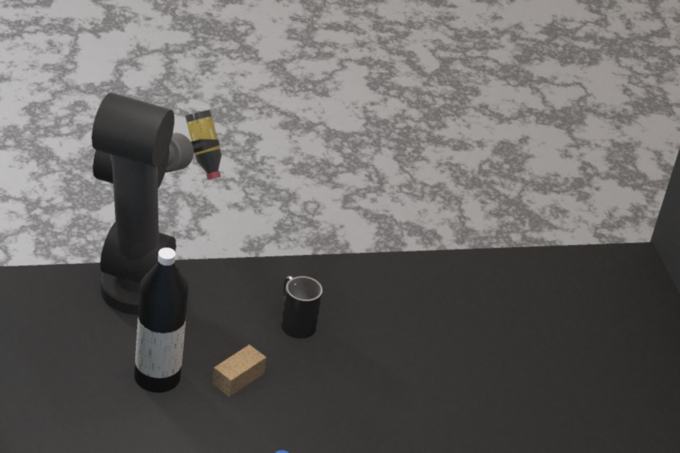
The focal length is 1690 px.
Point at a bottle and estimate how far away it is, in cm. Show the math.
Location: (161, 325)
Opposite edges: (138, 318), (185, 322)
Size in the image = sqrt((185 - 138)^2 + (322 - 318)^2) = 47 px
Actual size: about 8.7 cm
Depth = focal length * actual size / size in the image = 1690 * 8.7 / 47 = 312.8 cm
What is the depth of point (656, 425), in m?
3.295
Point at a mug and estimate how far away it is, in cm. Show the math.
Location: (301, 306)
Opposite edges: (299, 338), (303, 277)
Size in the image = sqrt((303 - 299)^2 + (338 - 277)^2) = 61 px
Actual size: about 12.2 cm
Depth = focal length * actual size / size in the image = 1690 * 12.2 / 61 = 338.0 cm
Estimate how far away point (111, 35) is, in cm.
561.3
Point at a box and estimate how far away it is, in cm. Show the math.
Location: (239, 370)
Opposite edges: (215, 386), (262, 354)
Size in the image = sqrt((262 - 215)^2 + (386 - 354)^2) = 57 px
Actual size: about 10.9 cm
Depth = focal length * actual size / size in the image = 1690 * 10.9 / 57 = 323.2 cm
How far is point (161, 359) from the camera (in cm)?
314.0
